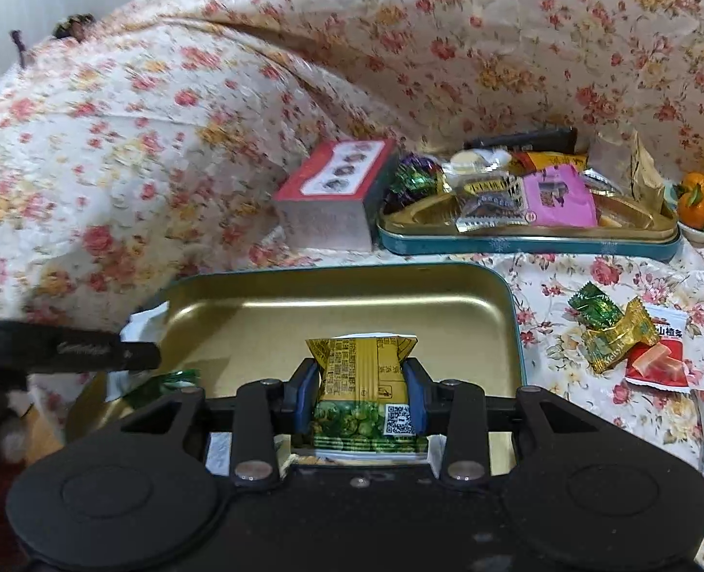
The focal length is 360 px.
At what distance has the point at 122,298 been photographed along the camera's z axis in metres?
0.273

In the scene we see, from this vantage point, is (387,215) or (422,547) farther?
(387,215)

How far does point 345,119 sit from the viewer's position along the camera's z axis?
44.0cm

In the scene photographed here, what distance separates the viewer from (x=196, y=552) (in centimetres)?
3.8

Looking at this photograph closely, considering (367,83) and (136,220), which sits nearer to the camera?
(136,220)

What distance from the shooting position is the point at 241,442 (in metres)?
0.064

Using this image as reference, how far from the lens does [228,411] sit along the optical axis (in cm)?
8.5

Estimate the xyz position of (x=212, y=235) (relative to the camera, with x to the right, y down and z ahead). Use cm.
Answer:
(-14.3, -5.1, 34.8)

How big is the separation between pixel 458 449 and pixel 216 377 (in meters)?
0.242

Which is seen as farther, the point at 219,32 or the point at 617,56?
the point at 219,32

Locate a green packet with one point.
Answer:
(164, 382)

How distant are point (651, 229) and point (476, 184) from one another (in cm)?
17.2

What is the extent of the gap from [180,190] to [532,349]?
1.038 feet

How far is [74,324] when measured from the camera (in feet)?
0.779

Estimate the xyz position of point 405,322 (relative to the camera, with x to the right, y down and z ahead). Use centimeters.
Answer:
(4.0, 2.7, 26.6)

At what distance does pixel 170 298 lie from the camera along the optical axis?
324 mm

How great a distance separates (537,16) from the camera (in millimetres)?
259

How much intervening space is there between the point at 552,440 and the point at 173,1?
2.130ft
